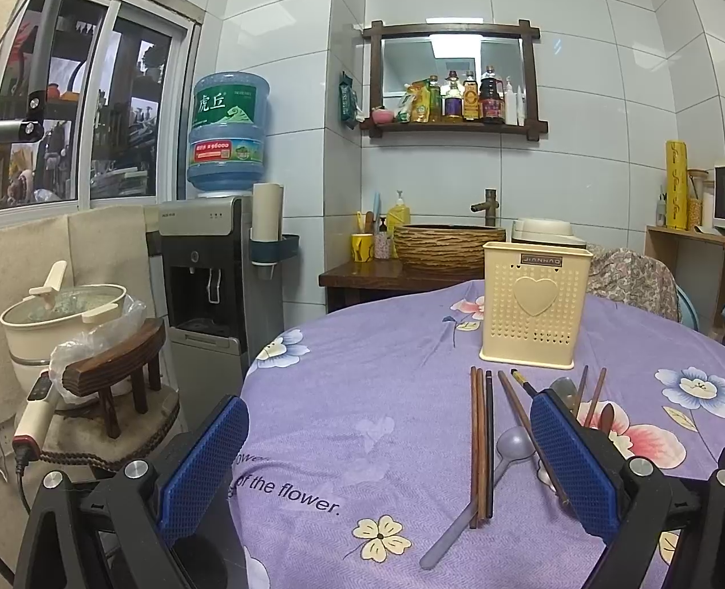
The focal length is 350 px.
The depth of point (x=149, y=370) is 551 millimetres.
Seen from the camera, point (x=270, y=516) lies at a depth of 211 millimetres.
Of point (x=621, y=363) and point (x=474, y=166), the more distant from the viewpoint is point (x=474, y=166).
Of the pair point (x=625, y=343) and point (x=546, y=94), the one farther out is point (x=546, y=94).
